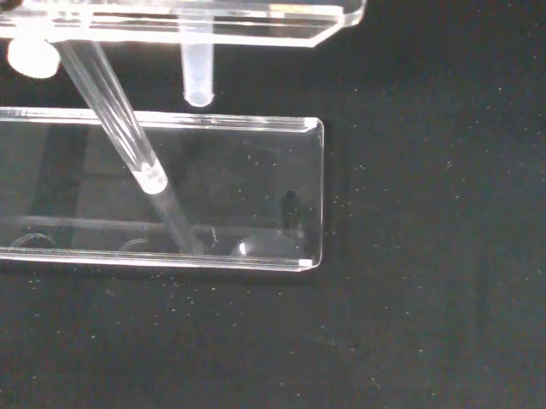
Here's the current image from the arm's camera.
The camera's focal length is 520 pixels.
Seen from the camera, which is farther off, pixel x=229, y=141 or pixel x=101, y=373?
Pixel x=229, y=141.
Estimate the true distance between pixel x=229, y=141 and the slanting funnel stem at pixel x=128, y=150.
7.6 cm.
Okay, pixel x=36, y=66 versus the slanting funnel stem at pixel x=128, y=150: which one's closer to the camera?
Pixel x=36, y=66.
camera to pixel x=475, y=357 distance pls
27.3 cm.
